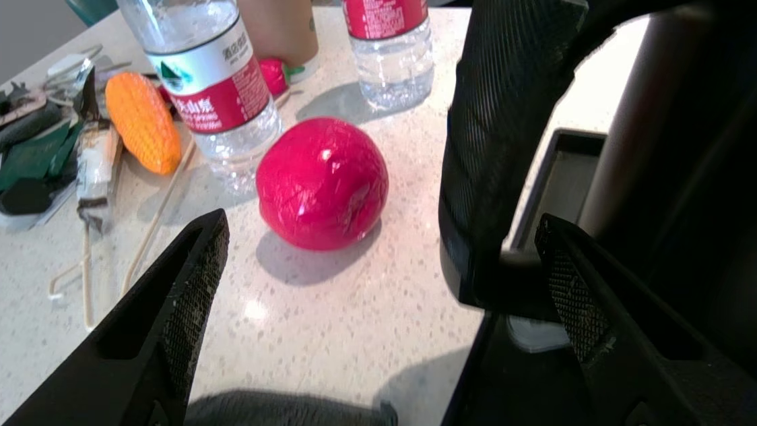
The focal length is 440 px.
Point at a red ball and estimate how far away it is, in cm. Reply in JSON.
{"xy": [321, 172], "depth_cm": 23.8}
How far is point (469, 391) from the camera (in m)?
0.207
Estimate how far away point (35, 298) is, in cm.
31.7
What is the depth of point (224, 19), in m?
0.253
